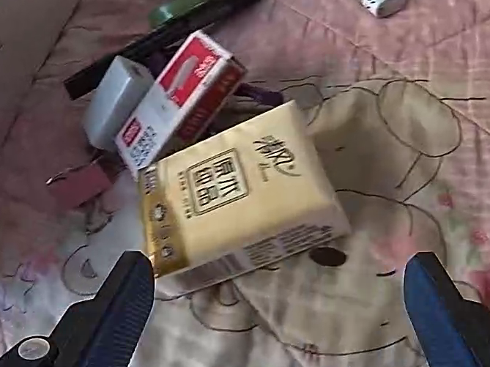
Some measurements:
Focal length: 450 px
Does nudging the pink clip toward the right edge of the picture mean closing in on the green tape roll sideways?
Yes.
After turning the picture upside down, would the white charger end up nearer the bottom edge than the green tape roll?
No.
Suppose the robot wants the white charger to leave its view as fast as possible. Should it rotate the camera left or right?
Right.
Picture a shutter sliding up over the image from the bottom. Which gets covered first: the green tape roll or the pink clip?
The pink clip.
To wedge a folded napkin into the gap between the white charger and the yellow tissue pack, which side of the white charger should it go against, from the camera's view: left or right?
Right.
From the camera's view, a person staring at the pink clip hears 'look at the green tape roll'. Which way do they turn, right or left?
Right.
